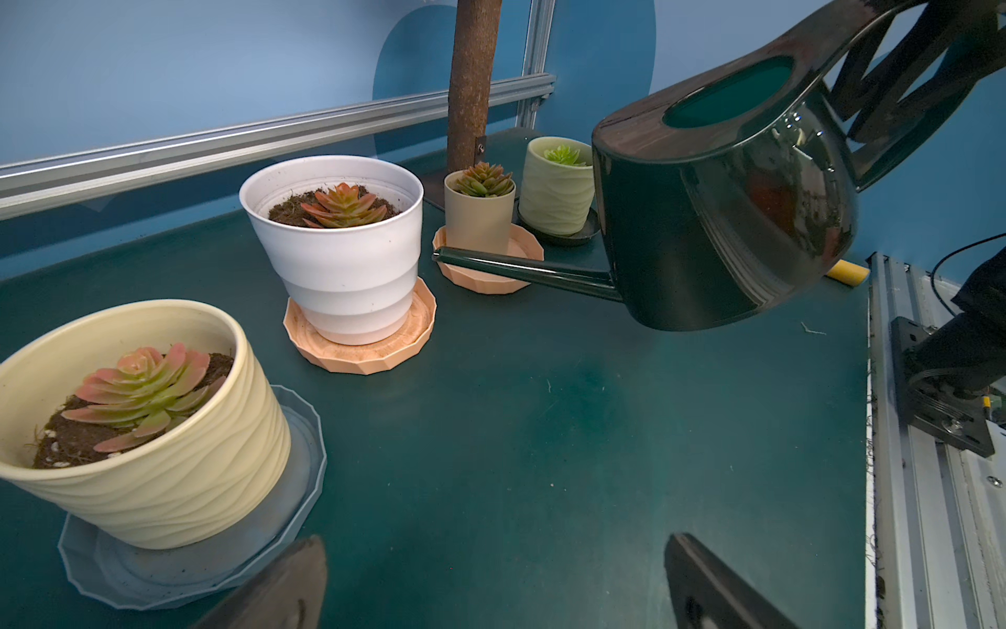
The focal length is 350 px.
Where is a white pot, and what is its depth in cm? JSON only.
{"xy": [337, 255], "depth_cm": 24.1}
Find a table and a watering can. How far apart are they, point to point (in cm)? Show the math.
Table: pixel (544, 435), depth ≈ 28.9 cm
Watering can: pixel (723, 218), depth ≈ 19.3 cm
Gap across the image ≈ 16.2 cm
Depth gap = 28.9 - 19.3 = 9.6 cm
Straight-line distance = √(gap across the image² + depth gap²) = √(16.2² + 9.6²) = 18.8 cm
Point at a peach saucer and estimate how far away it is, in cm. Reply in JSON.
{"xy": [359, 349], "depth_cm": 31.2}
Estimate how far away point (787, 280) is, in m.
0.207
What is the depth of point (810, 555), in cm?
25.2
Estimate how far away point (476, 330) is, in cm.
35.9
